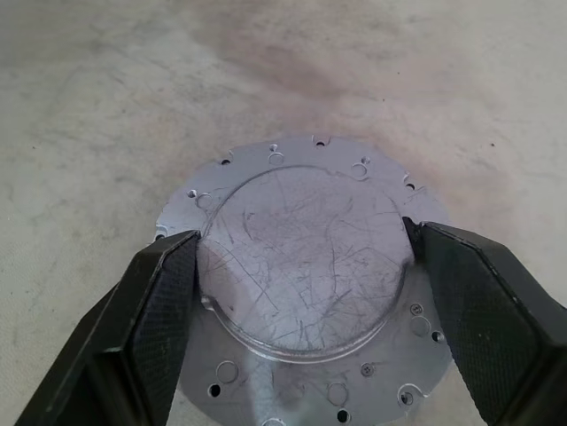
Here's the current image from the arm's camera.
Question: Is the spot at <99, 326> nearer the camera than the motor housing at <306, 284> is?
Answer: Yes

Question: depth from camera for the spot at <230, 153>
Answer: 0.120 m

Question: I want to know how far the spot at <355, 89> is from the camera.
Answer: 0.177 m

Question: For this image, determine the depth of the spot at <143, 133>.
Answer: 0.158 m

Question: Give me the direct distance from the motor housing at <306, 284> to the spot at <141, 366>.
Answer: 0.046 m

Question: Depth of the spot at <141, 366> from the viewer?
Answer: 0.061 m

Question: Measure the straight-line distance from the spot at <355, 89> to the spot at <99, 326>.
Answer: 0.158 m

